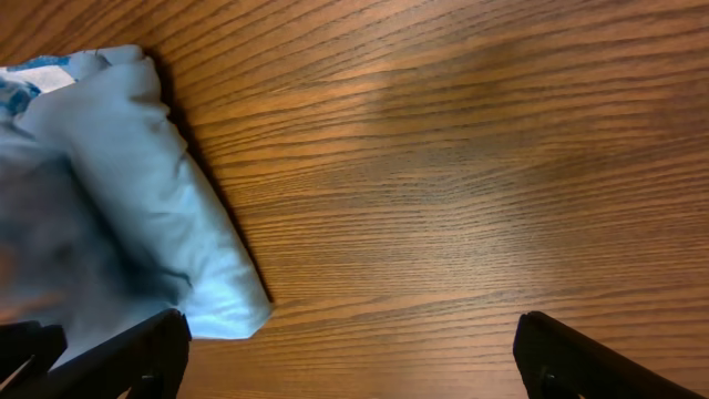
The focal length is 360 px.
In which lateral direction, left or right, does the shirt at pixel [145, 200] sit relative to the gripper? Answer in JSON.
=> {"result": "left"}
